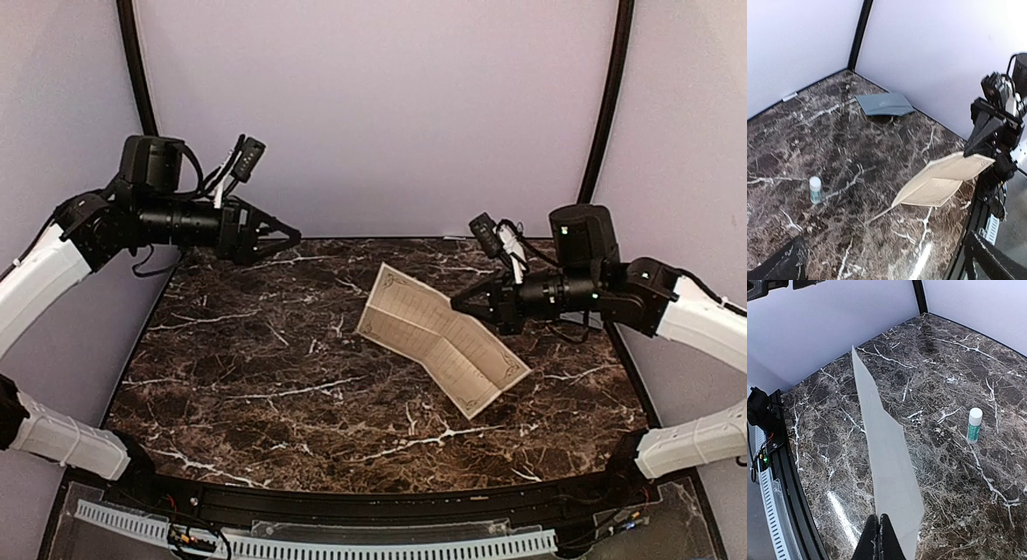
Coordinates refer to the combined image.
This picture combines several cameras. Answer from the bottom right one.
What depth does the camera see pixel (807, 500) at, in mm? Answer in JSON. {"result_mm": 397}
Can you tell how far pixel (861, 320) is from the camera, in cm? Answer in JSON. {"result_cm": 72.4}
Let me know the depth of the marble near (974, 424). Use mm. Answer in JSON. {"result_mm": 330}
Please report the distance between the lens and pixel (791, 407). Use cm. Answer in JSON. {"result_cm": 61.6}
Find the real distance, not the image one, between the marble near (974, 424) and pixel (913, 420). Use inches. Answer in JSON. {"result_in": 6.2}
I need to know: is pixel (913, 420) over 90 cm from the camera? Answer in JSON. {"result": false}
